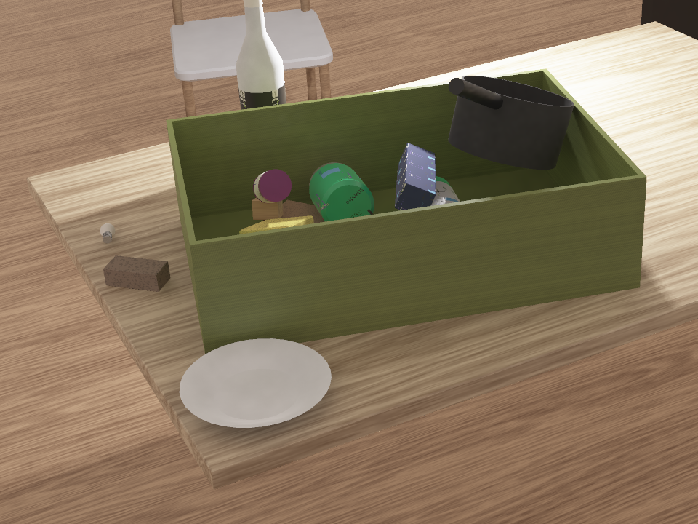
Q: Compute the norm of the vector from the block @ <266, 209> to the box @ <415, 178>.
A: around 0.26 metres
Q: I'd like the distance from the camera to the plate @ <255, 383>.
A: around 1.61 metres
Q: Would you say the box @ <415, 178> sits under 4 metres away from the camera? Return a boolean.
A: true
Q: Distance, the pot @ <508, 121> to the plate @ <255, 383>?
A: around 0.53 metres
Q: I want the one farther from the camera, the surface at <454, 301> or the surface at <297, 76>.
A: the surface at <297, 76>
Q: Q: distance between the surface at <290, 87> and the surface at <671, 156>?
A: around 2.58 metres
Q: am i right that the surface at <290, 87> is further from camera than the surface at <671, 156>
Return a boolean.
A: true
